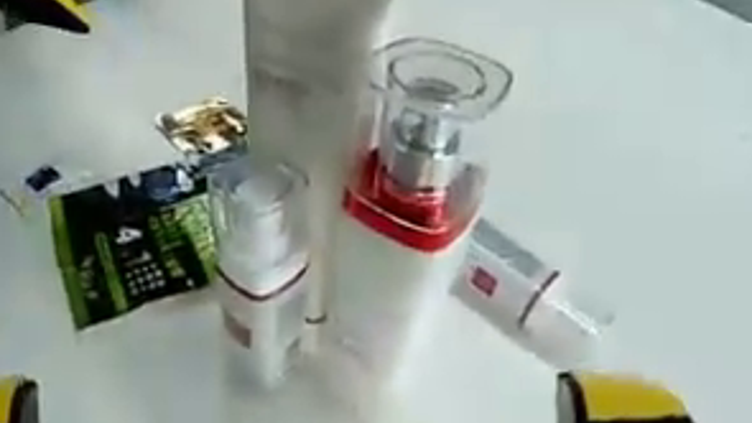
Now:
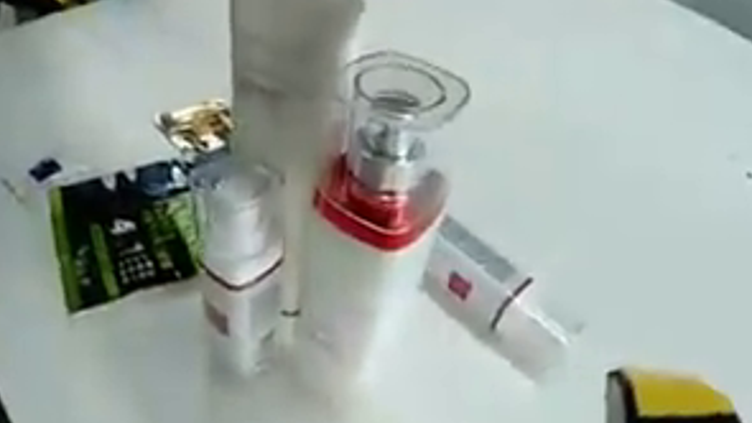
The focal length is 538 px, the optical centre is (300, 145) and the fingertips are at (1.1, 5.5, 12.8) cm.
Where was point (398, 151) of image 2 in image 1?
[436, 144]
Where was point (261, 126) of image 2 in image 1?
[280, 123]
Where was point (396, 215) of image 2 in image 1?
[434, 212]
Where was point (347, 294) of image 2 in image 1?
[378, 298]
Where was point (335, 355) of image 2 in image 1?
[364, 362]
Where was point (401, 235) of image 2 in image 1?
[440, 234]
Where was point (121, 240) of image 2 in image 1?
[127, 250]
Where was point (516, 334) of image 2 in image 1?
[545, 329]
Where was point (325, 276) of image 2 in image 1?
[353, 280]
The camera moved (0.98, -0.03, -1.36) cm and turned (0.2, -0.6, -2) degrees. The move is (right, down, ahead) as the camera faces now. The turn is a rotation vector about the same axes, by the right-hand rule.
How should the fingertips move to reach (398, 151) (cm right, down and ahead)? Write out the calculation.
Match in image 1: (436, 144)
Lens distortion: small
Corrected for the turn = (436, 144) rotated by (-0.2, 0.6, 2) degrees = (442, 151)
Shift in x = 442 - 398 = 44 px
Pixels from centre = 442 - 300 = 142 px
Depth = (focal length * move right - pixels from centre * move ahead) / shift = (538 * 0.98 - 142 * (-1.36)) / 44 = (527.24 - (-193.12)) / 44 = 720.36 / 44 = 16.4 cm
Right of the camera = (x - centre x) * depth / focal length = (398 - 300) * 16.4 / 538 = 3.0 cm
Down from the camera = (y - centre y) * depth / focal length = (151 - 145) * 16.4 / 538 = 0.2 cm
From the fingertips = (right, down, depth) - fingertips = (3.0, 0.2, 16.4) - (1.1, 5.5, 12.8) = (1.9, -5.3, 3.6) cm
Between the fingers? no
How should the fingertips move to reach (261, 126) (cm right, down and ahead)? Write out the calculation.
Match in image 1: (280, 123)
Lens distortion: small
Corrected for the turn = (280, 123) rotated by (-0.2, 0.6, 2) degrees = (286, 124)
Shift in x = 286 - 261 = 25 px
Pixels from centre = 286 - 300 = -14 px
Depth = (focal length * move right - pixels from centre * move ahead) / shift = (538 * 0.98 - (-14) * (-1.36)) / 25 = (527.24 - 19.04) / 25 = 508.2 / 25 = 20.3 cm
Right of the camera = (x - centre x) * depth / focal length = (261 - 300) * 20.3 / 538 = -1.5 cm
Down from the camera = (y - centre y) * depth / focal length = (126 - 145) * 20.3 / 538 = -0.7 cm
From the fingertips = (right, down, depth) - fingertips = (-1.5, -0.7, 20.3) - (1.1, 5.5, 12.8) = (-2.6, -6.2, 7.5) cm
Between the fingers? no
